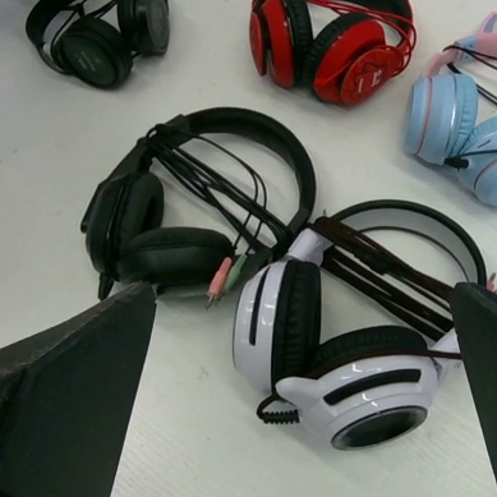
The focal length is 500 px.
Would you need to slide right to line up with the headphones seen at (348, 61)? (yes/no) yes
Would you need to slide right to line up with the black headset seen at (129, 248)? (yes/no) no
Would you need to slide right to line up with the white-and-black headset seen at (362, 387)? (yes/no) yes
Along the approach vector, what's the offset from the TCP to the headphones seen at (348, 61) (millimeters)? 320 mm along the approach axis.
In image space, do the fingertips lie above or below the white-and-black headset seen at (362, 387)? In the picture, the fingertips are above the white-and-black headset seen at (362, 387).
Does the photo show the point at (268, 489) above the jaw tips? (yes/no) No.
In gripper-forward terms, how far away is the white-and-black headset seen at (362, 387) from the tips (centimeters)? 4.2 cm or so.
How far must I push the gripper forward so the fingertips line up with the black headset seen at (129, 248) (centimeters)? 14.8 cm.
